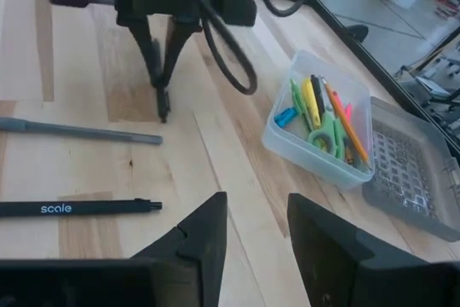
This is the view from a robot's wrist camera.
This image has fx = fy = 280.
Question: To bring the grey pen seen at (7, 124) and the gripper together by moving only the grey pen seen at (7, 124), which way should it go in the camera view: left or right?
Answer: Right.

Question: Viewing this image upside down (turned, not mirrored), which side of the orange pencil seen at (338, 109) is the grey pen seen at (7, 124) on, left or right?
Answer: Right.

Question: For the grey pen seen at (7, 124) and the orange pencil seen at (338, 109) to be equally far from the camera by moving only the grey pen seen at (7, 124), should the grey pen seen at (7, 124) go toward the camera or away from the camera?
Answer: Away from the camera.

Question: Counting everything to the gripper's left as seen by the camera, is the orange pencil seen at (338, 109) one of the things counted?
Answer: No.

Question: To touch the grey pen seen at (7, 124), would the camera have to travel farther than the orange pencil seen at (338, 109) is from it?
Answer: No.

